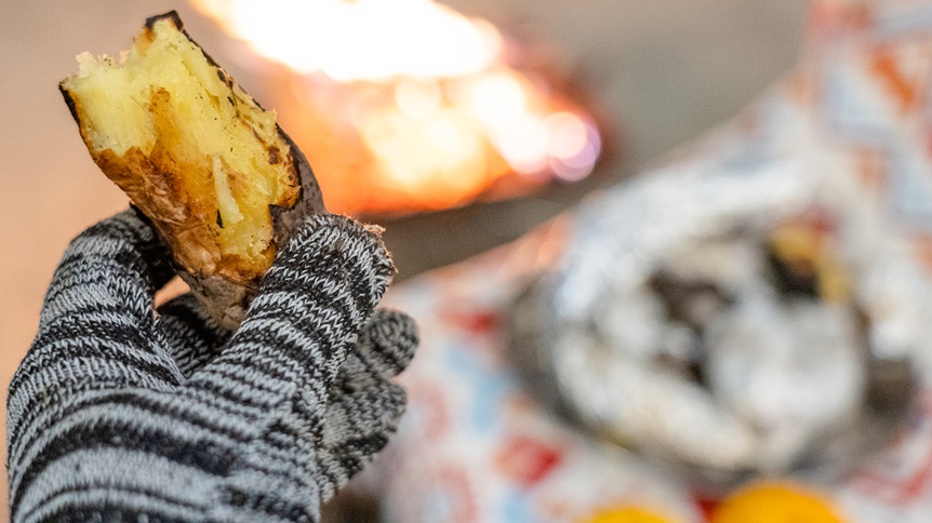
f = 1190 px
i need the depth for the roasted sweet potato near (195, 161)
A rough figure will do.
41 cm or so.
closest to cam between pixel (335, 299) and pixel (930, 331)?
Pixel (335, 299), I think.
What distance separates the foil-wrapped food from the camera? A rough figure will do.
It's about 67 cm away.
Find the depth of pixel (704, 404). A rough figure will do.
It's about 65 cm away.
Is pixel (567, 398) more than 140 cm from where the picture was taken? Reply YES or NO.
NO.
How far is it from pixel (335, 299) over to the foil-wrapped food near (722, 321)? A rough figure will do.
Somewhere around 35 cm.
How much distance lies between the roasted sweet potato near (195, 161) and pixel (930, 331), point to point? A rough figure will do.
Looks like 50 cm.
